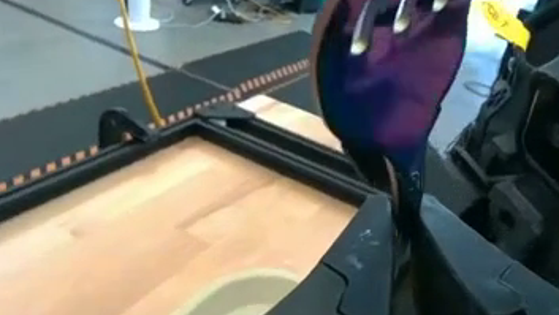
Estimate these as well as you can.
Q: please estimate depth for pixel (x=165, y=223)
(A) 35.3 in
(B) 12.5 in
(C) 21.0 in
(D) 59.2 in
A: C
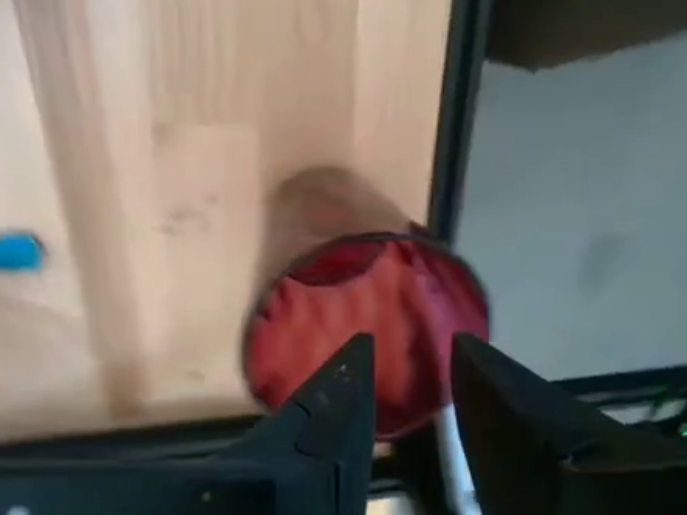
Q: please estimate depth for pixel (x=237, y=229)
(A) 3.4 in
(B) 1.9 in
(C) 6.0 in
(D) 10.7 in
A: D
